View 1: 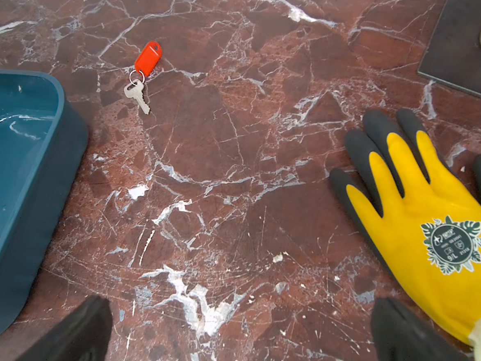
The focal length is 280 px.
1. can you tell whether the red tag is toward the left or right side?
Left.
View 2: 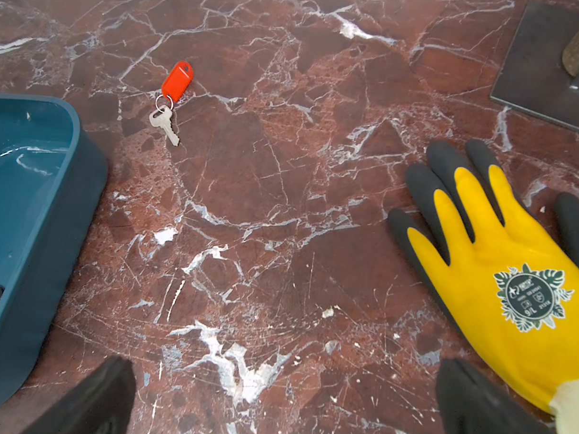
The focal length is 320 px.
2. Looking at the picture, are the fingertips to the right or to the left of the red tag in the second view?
Right.
